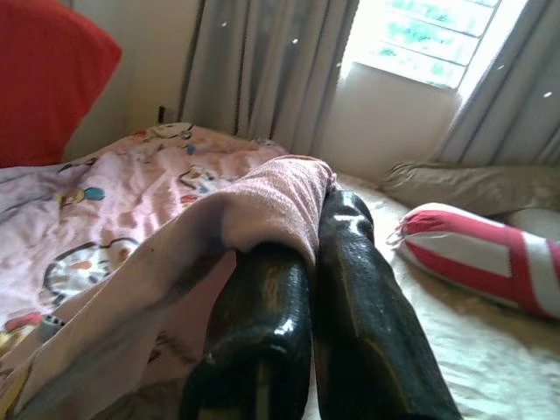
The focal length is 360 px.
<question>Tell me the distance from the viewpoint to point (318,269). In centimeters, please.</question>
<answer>~6.8 cm</answer>
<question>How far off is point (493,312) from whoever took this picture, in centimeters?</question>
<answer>~93.9 cm</answer>
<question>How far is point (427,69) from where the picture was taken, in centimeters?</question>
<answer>~151.3 cm</answer>
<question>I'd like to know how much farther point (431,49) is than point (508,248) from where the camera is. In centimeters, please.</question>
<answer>~55.3 cm</answer>
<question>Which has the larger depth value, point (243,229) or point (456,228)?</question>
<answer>point (456,228)</answer>
